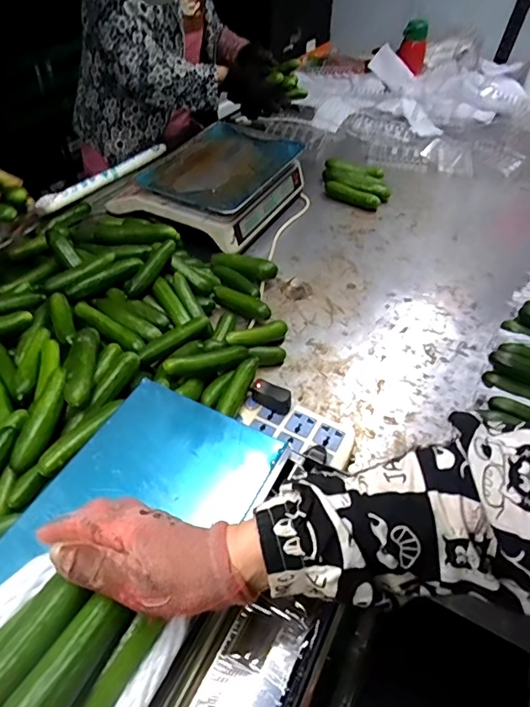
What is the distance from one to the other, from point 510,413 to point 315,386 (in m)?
0.265

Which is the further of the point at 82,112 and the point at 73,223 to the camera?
the point at 82,112

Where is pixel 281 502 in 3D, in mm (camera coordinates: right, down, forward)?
(11, 101, 327)

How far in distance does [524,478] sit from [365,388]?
1.424ft

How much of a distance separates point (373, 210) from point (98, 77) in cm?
67.0

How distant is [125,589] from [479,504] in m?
0.228

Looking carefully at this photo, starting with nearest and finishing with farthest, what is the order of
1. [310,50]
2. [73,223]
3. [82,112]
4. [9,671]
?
[9,671] → [73,223] → [82,112] → [310,50]

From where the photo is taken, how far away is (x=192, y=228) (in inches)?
36.05

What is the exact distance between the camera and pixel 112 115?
3.575 ft

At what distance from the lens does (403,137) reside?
1.230m

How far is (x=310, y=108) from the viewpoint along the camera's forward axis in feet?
4.378

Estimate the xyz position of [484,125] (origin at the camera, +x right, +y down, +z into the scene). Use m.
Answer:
(0.580, -0.600, 1.270)

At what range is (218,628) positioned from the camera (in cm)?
37.1

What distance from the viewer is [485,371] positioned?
73.6 centimetres

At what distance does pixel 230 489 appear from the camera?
0.438 meters

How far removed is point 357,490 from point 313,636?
121 mm

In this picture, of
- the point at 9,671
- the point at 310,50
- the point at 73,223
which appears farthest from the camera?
the point at 310,50

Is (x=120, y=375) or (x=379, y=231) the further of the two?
(x=379, y=231)

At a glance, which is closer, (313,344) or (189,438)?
(189,438)

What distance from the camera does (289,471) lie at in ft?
1.493

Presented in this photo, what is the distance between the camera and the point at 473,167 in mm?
1175

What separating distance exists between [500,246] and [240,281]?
1.838 ft

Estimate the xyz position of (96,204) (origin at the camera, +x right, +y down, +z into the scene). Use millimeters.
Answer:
(-365, -322, 1044)
